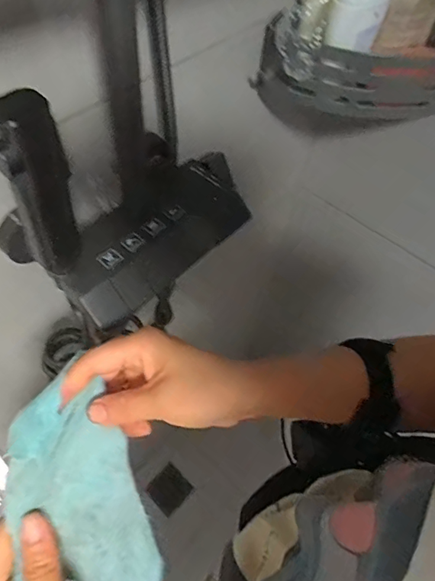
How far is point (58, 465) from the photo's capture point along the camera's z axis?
0.964ft

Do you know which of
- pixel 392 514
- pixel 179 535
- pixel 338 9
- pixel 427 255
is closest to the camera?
pixel 392 514

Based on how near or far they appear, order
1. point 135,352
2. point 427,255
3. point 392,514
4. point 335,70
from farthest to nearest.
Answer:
point 427,255
point 335,70
point 135,352
point 392,514

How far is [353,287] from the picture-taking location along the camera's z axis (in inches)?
37.95

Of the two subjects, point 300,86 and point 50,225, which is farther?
point 300,86

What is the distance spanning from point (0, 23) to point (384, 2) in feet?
1.323

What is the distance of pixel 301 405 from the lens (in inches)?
14.32

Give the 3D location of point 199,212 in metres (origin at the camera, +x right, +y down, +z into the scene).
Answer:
(-0.020, -0.083, 0.468)

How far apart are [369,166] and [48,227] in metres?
0.632

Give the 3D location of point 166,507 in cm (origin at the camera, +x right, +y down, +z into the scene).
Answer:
(-14.5, 58.7, 133.1)

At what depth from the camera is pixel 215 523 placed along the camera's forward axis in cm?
134.2

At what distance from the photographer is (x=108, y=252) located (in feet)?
1.231

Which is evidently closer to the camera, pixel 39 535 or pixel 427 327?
pixel 39 535

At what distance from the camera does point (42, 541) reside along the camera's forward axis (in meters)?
0.277

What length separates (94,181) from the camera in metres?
0.355

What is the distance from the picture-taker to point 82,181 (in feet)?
1.149

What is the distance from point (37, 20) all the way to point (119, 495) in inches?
12.66

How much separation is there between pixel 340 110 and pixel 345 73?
2.01 inches

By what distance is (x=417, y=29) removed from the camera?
50.5 centimetres

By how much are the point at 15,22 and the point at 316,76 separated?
34.4cm

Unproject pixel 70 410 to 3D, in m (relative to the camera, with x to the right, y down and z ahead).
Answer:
(-0.098, 0.077, 0.307)

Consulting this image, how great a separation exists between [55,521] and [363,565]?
0.178 meters

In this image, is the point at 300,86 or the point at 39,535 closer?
the point at 39,535
